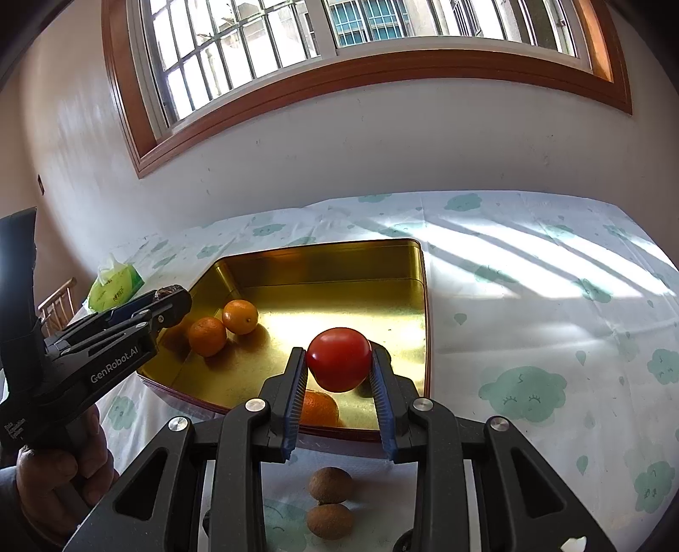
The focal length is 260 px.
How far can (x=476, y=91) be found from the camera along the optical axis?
13.91 inches

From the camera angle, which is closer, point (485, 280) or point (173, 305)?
point (173, 305)

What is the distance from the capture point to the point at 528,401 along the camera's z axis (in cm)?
13.3

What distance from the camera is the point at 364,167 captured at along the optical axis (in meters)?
0.540

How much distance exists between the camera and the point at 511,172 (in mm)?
437

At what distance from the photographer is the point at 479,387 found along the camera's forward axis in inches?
6.09

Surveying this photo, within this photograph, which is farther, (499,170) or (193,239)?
(193,239)

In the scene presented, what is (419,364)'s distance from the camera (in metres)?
0.185

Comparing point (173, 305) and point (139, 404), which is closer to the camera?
point (173, 305)

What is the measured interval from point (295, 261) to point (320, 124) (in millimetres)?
402

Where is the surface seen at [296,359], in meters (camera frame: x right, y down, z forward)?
(-0.017, 0.029, 0.107)

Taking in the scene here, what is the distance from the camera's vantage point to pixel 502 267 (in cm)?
24.1

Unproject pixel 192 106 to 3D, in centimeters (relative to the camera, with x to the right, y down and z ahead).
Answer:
(-56.0, -70.4, 70.5)

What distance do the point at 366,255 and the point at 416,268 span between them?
5.0cm

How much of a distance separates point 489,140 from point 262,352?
22.28 inches

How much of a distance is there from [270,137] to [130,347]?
23.53 inches

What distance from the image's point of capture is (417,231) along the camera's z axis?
0.335m
